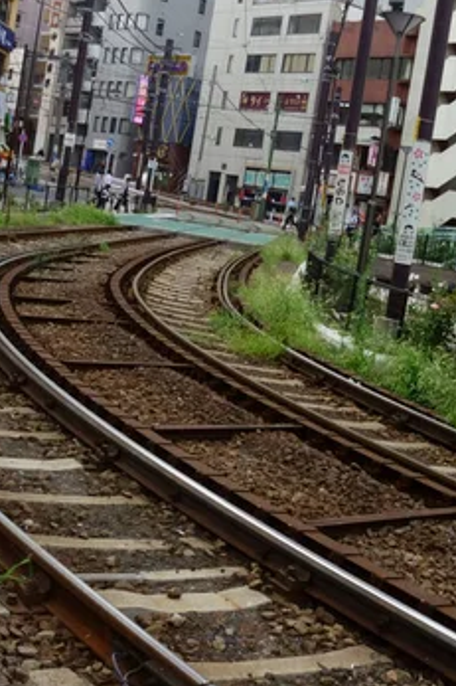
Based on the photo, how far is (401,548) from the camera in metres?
6.67

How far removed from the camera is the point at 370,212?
2092cm

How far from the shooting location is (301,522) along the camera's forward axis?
6315mm

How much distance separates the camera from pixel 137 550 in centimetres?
588

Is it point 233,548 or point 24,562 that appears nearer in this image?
point 24,562

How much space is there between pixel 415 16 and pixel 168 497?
700 inches

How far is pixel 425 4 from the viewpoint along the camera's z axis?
235ft

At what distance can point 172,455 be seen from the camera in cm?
753

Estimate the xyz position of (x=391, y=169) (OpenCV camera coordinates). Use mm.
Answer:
(10091, -10701, 70435)

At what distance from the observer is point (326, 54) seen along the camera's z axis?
7970cm

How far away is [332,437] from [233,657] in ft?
14.5

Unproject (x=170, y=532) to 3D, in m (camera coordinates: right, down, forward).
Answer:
(-0.32, 1.05, 6.28)

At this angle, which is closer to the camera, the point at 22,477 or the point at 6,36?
the point at 22,477

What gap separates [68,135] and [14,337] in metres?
30.4

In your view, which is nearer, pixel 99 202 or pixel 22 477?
pixel 22 477

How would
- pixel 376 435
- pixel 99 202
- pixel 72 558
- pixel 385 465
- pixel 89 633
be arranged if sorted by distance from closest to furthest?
pixel 89 633 → pixel 72 558 → pixel 385 465 → pixel 376 435 → pixel 99 202

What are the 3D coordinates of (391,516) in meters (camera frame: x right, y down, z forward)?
(1.02, 1.08, 7.07)

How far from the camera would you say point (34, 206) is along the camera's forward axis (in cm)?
3474

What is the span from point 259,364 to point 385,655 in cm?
805

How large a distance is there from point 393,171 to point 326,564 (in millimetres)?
65982

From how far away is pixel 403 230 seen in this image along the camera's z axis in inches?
646

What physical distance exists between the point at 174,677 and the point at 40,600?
1.03 metres

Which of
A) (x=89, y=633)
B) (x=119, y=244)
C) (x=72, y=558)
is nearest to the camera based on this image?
(x=89, y=633)
